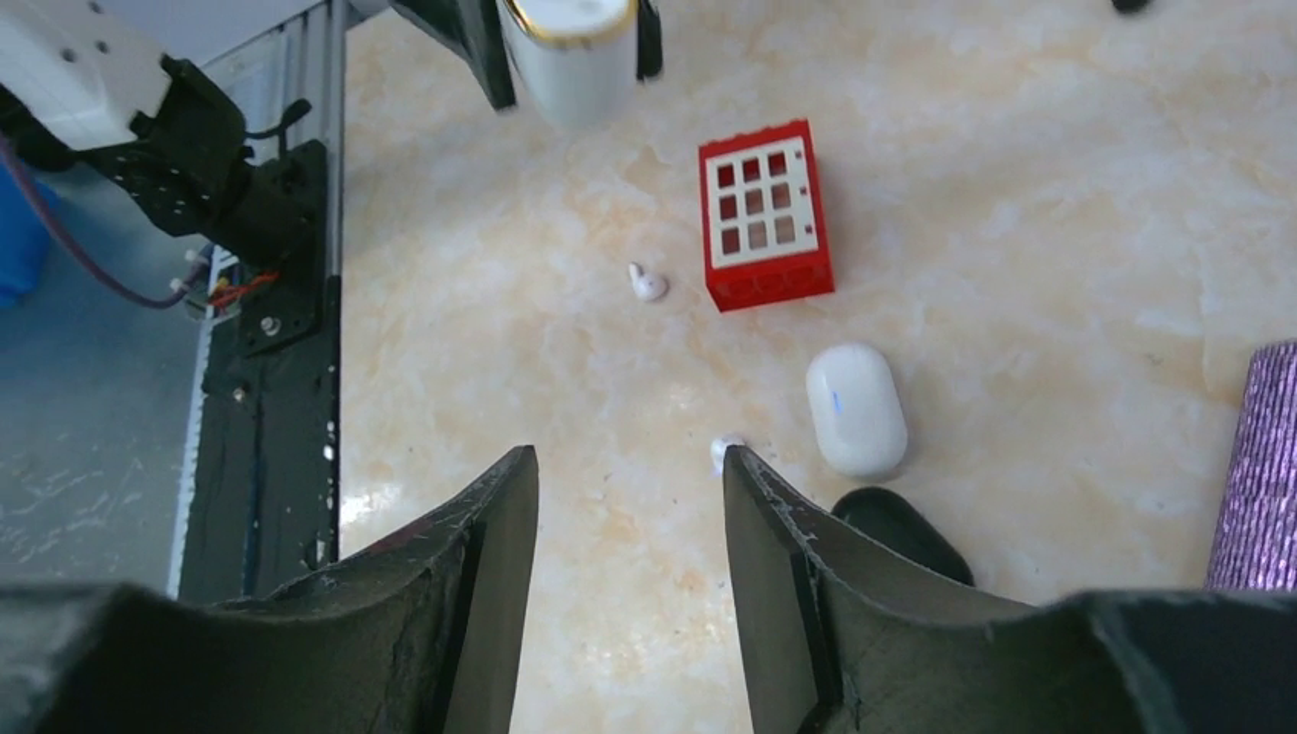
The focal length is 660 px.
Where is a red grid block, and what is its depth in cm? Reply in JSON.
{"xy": [768, 263], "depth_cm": 33.6}
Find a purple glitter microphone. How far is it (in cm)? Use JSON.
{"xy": [1254, 549], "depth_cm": 22.4}
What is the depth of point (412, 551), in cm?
8.8
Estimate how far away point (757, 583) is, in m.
0.106
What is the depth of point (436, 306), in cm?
44.8
